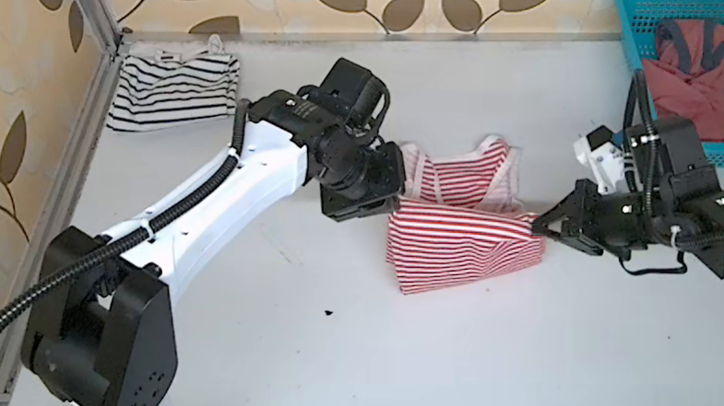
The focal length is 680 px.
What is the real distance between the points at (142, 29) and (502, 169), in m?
0.718
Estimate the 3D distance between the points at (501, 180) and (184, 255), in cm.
62.2
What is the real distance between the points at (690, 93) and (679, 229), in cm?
50.5
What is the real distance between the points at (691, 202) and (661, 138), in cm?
7.0
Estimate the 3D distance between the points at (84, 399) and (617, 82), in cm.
96.3
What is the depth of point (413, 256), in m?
0.846
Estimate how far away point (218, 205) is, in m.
0.520
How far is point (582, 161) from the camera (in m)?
0.803
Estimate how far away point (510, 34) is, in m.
1.266
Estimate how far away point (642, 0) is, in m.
1.186
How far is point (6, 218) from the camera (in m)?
0.969
